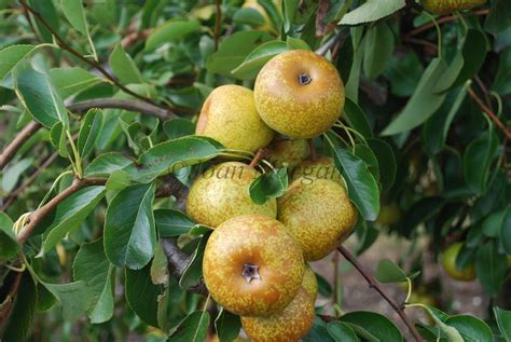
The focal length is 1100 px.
camera range to the small unripe pear at [252, 265]: 25 inches
lens-to-pear tree branch at [380, 290] distance: 29 inches
direct distance the yellow-green pear at [225, 194]–the pear cluster at [279, 223]: 2 inches
camera range to the green leaf at [173, 156]: 27 inches
farther-by point [301, 147] vs point [228, 292]: 4 inches
the yellow-green pear at [225, 194] camera range: 26 inches
the pear cluster at [279, 223] distance from viewpoint: 25 inches
point [197, 150] z distance from camera: 26 inches
